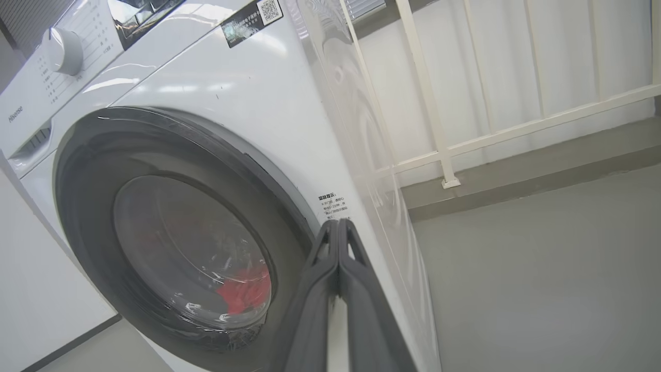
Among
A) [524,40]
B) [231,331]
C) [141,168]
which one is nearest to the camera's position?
[141,168]

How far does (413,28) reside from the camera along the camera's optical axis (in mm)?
945

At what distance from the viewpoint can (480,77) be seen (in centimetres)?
102.7

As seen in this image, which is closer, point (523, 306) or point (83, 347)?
point (523, 306)

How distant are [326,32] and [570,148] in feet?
4.039

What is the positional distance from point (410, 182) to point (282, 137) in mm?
1127

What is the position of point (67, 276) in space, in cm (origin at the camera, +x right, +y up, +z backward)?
(-147.4, -41.0, -137.3)

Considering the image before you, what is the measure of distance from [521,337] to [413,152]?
0.868 m

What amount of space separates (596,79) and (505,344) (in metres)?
1.046

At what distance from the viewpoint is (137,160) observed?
32.4 centimetres

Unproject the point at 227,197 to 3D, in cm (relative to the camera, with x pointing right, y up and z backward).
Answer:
(-12.0, 0.9, -30.1)

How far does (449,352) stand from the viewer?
573mm

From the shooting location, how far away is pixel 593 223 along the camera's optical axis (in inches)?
28.48

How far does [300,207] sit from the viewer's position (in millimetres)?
296

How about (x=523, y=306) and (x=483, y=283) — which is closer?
(x=523, y=306)

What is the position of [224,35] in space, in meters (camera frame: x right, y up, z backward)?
(-0.107, 0.173, -0.257)

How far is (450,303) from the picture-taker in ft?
2.280

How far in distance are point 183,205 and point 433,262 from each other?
773mm

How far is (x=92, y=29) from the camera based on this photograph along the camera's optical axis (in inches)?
11.48

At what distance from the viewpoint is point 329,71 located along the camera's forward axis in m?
0.298

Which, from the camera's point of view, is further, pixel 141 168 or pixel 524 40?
pixel 524 40

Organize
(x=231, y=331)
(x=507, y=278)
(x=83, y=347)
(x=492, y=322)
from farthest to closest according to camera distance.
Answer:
(x=83, y=347) > (x=507, y=278) > (x=492, y=322) > (x=231, y=331)

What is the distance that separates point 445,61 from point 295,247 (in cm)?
112.7
